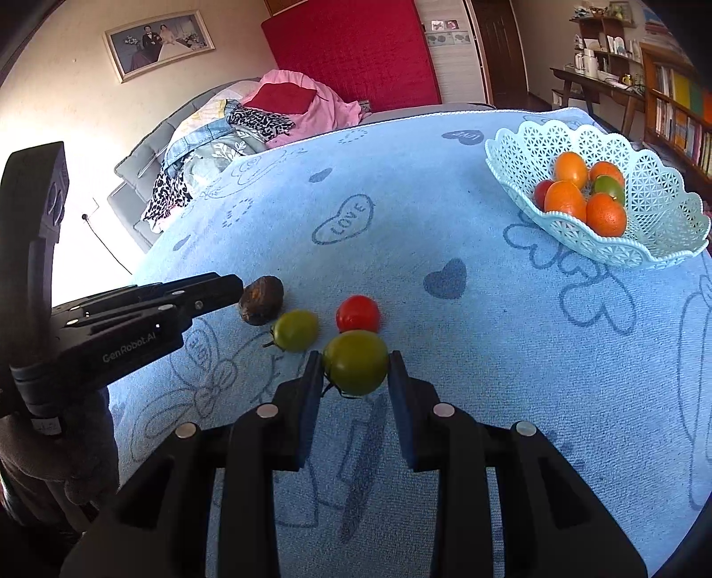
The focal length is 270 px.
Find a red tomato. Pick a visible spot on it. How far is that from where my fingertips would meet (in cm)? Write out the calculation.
Where the fingertips would meet: at (354, 367), depth ~ 12.9 cm
Red tomato: at (358, 314), depth ~ 16.4 cm
Ahead = object depth - fingertip depth = 16.4 - 12.9 = 3.5 cm
Right of the fingertips ~ 0.3 cm
Down from the fingertips ~ -2.3 cm
Distance = sqrt(ahead**2 + right**2 + down**2) = sqrt(3.5**2 + 0.3**2 + (-2.3)**2) = 4.2 cm
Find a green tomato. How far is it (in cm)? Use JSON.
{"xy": [355, 363], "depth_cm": 11.0}
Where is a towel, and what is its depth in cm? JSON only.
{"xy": [490, 338], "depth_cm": 14.5}
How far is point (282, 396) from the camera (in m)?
0.087
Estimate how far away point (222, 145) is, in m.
0.946
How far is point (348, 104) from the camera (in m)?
1.822
